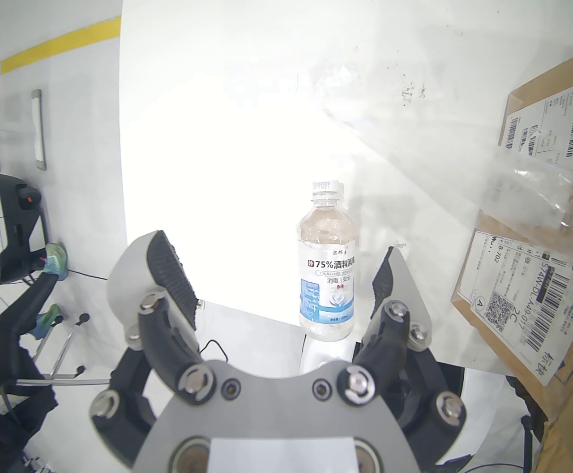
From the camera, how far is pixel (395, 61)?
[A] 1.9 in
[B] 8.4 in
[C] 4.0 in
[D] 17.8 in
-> B
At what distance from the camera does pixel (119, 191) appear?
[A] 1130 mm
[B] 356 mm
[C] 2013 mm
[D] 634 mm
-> A
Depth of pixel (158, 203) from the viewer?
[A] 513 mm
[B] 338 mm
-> B
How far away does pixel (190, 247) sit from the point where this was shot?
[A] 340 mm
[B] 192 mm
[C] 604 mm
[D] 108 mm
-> A
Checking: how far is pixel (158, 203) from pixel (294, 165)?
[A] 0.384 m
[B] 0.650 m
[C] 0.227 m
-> C
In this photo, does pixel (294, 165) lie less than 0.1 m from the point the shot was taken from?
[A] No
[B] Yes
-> A
